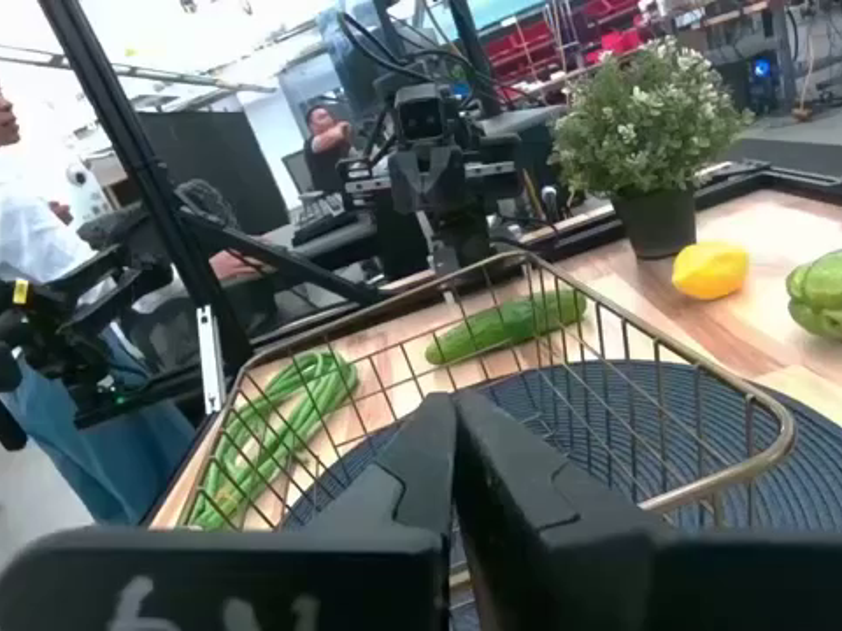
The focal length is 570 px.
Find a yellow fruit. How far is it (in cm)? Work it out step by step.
Pixel: (713, 262)
Edge pixels: (710, 242), (710, 298)
Span in the image = 298 - 242 = 56 px
Actual span ≈ 4.9 cm
Depth = focal length * actual span / span in the image = 570 * 4.9 / 56 = 49.9 cm
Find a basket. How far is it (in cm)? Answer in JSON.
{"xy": [681, 458], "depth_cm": 34.4}
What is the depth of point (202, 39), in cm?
387.8
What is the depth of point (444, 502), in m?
0.07
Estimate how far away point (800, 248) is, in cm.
53.2
